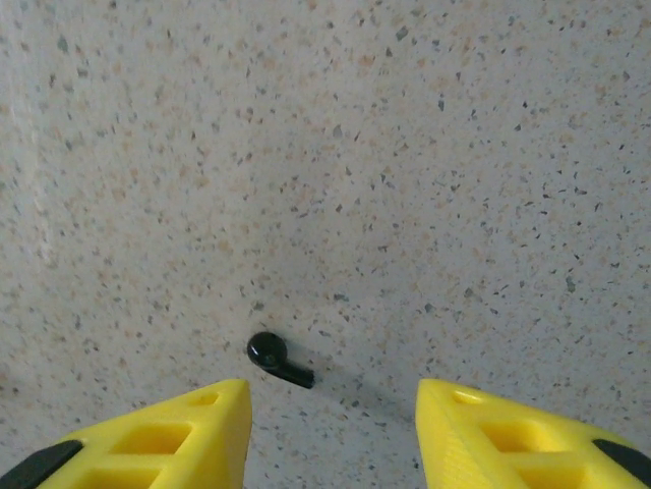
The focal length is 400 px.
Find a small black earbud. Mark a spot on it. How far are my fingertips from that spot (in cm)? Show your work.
Where the fingertips would meet: at (332, 396), depth: about 9.3 cm
Small black earbud: at (277, 359), depth: about 14.9 cm
Forward = object depth - fingertip depth = 14.9 - 9.3 = 5.6 cm
Right of the fingertips: about -2.0 cm
Down from the fingertips: about 0.7 cm
Total distance = sqrt(forward^2 + right^2 + down^2) = sqrt(5.6^2 + (-2.0)^2 + 0.7^2) = 6.0 cm
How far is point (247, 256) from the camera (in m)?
0.150
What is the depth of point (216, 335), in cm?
15.6
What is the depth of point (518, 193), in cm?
15.5
